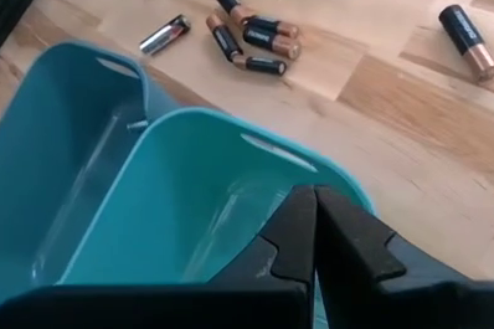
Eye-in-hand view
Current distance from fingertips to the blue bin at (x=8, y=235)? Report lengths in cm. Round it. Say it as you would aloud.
thirty-one centimetres

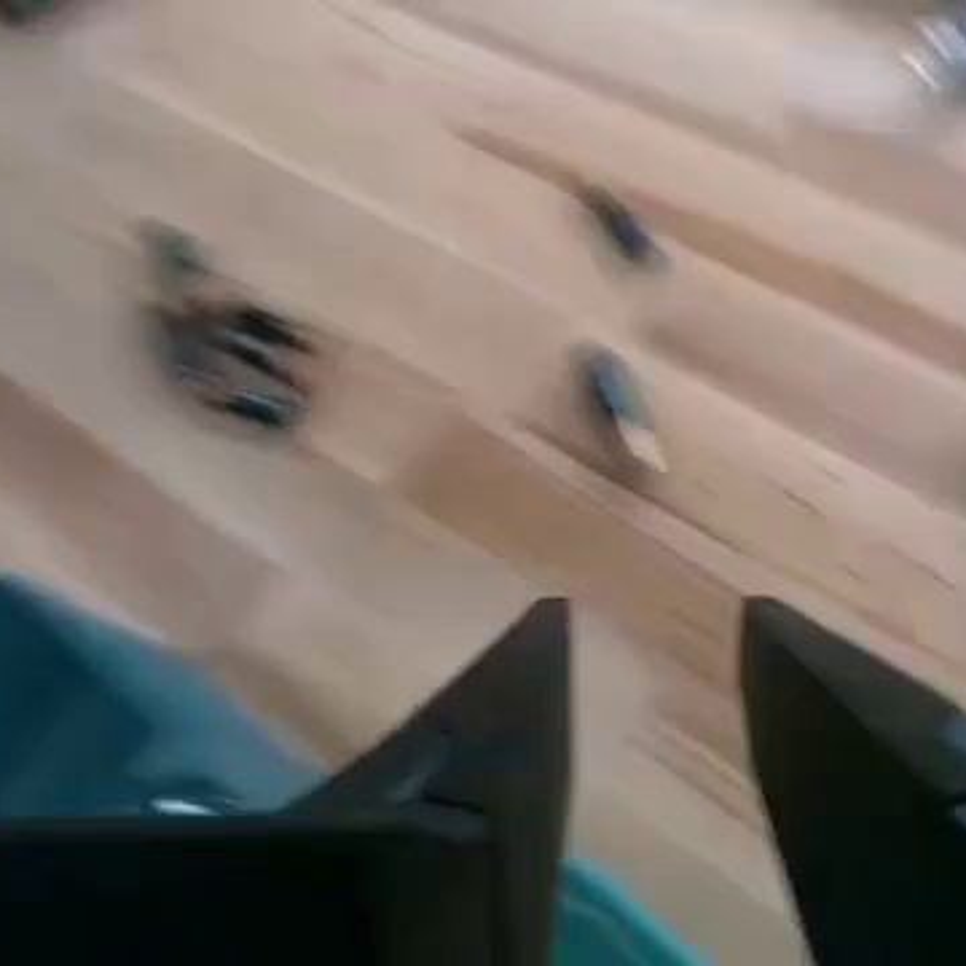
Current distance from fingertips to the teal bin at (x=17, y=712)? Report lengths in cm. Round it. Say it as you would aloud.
twenty-eight centimetres

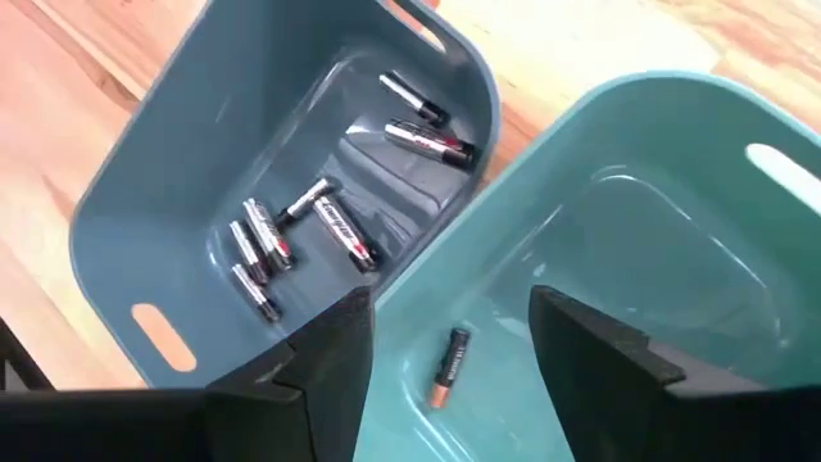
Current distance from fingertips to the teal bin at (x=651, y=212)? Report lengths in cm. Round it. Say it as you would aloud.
fourteen centimetres

